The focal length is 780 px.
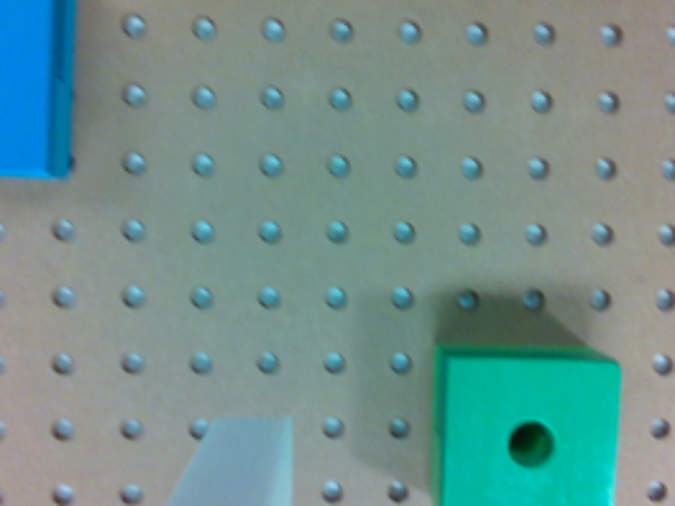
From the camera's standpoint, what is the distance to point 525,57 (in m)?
0.284

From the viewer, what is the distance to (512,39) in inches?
11.14

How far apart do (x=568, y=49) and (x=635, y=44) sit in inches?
0.96

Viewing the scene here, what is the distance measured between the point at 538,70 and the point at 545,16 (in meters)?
0.019

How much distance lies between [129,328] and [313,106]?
106 mm

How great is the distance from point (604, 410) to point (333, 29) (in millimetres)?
264

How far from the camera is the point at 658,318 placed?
3.1cm

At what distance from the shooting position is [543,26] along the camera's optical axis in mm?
283

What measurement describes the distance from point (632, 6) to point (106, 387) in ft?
0.777

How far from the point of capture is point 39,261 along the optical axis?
0.284 metres

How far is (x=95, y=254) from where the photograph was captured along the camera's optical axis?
0.285 meters

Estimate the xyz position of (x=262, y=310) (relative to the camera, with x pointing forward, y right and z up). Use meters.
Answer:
(0.288, -0.028, -0.021)

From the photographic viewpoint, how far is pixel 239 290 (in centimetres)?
28.7

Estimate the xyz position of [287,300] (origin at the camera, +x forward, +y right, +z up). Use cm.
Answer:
(28.8, -1.8, -1.7)

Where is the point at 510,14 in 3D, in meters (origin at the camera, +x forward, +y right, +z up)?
(0.283, 0.062, 0.086)

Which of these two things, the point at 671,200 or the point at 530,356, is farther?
the point at 671,200

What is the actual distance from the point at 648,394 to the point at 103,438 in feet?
0.927

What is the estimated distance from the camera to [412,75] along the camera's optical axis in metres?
0.284

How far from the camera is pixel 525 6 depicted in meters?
0.284
